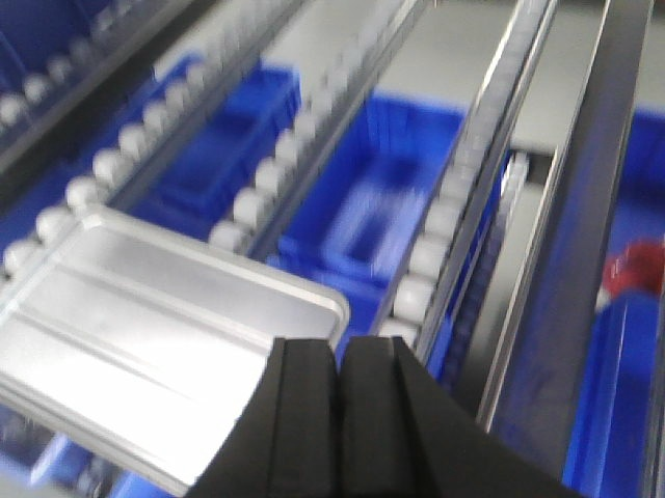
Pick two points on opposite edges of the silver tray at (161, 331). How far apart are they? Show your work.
Actual size ~ 14.0 cm
Edges: (98, 452), (207, 246)
Size in pixels = sqrt((207 - 98)**2 + (452 - 246)**2) = 233 px
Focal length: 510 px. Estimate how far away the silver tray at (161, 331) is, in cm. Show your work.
Distance = focal length * actual size / size in pixels = 510 * 14.0 / 233 = 30.6 cm
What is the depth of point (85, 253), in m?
0.37
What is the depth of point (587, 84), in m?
0.45
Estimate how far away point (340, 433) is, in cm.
8.8
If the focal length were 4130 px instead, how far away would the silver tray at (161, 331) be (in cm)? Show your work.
Distance = focal length * actual size / size in pixels = 4130 * 14.0 / 233 = 248.2 cm
